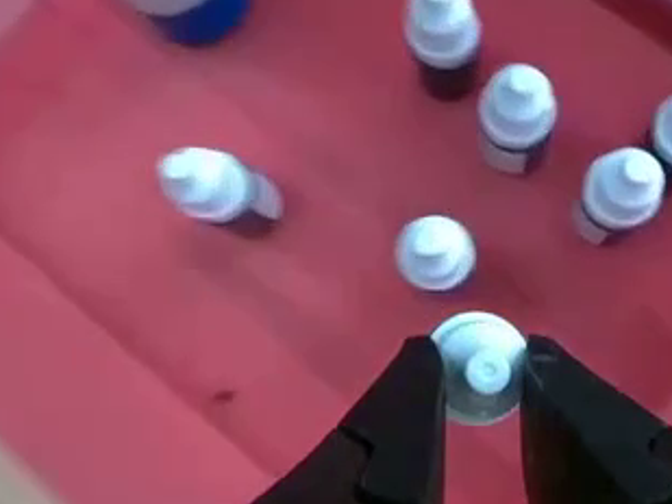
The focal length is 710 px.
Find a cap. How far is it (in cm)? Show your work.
Pixel: (433, 242)
Endpoints: (396, 253), (475, 253)
Apparent size = 475 - 396 = 79 px
Actual size ~ 1.8 cm
Depth = focal length * actual size / apparent size = 710 * 1.8 / 79 = 16.2 cm
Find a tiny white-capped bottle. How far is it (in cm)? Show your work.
Pixel: (225, 196)
Endpoints: (208, 223), (231, 157)
Apparent size = sqrt((231 - 208)**2 + (223 - 157)**2) = 70 px
Actual size ~ 1.7 cm
Depth = focal length * actual size / apparent size = 710 * 1.7 / 70 = 17.2 cm
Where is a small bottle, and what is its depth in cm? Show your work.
Pixel: (442, 22)
Endpoints: (407, 38), (479, 38)
Apparent size = 479 - 407 = 72 px
Actual size ~ 1.8 cm
Depth = focal length * actual size / apparent size = 710 * 1.8 / 72 = 17.8 cm
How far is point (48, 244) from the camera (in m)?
0.215
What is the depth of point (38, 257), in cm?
21.5
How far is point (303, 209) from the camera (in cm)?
20.7
